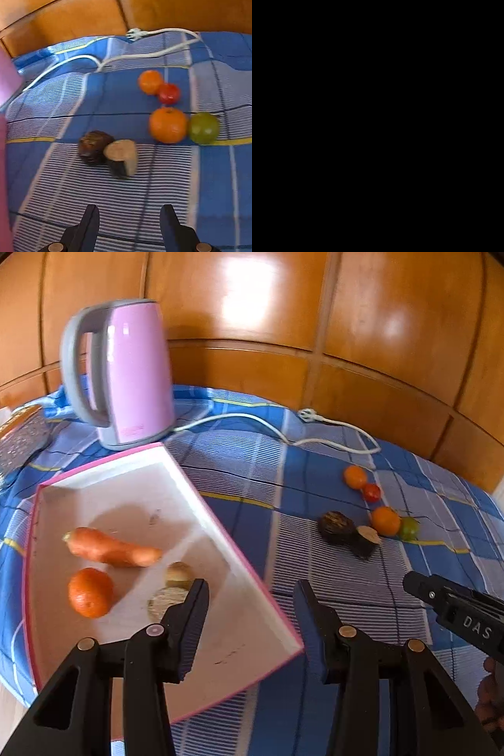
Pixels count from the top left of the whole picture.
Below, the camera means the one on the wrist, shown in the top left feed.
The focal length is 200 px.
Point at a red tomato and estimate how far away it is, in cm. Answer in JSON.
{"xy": [169, 94], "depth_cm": 23.5}
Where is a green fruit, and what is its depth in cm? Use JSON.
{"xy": [203, 127], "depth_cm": 18.1}
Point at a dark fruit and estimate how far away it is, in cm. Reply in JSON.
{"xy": [95, 146], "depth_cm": 20.0}
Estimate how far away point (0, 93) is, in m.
0.349
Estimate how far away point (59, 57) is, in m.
0.450
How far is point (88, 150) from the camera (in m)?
0.199
